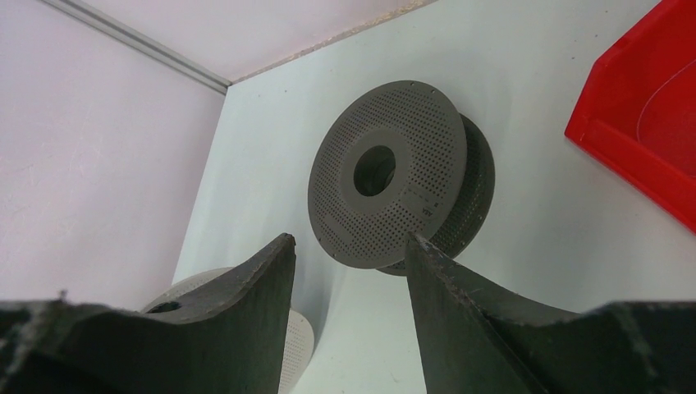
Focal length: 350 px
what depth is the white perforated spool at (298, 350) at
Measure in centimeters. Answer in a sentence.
Its depth is about 45 cm.
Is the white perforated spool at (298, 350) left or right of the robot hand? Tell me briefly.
Left, judging by the image.
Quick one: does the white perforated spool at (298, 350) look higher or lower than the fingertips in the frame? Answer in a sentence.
The white perforated spool at (298, 350) is lower in the frame.
